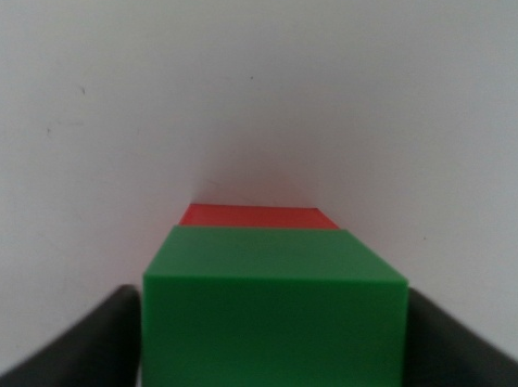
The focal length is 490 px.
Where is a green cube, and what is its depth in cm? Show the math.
Pixel: (276, 301)
Edges: (143, 306), (406, 306)
Span in the image = 406 - 143 = 263 px
Real span ≈ 4.6 cm
Distance = focal length * real span / span in the image = 490 * 4.6 / 263 = 8.6 cm
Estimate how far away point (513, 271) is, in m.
0.18
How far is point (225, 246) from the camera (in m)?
0.11
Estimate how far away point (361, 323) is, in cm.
8.6
